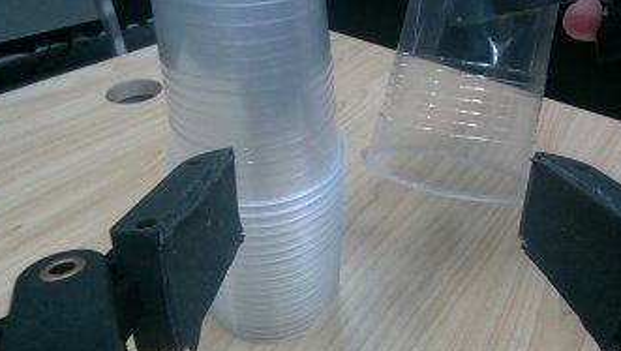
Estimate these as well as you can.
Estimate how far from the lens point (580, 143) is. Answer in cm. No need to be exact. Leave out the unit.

32

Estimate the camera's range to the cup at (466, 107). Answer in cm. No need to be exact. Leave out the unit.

13

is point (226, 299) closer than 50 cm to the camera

Yep

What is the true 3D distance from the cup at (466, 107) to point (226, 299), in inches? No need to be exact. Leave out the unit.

5

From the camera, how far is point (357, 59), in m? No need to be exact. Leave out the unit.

0.46

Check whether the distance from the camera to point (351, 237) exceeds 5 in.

Yep

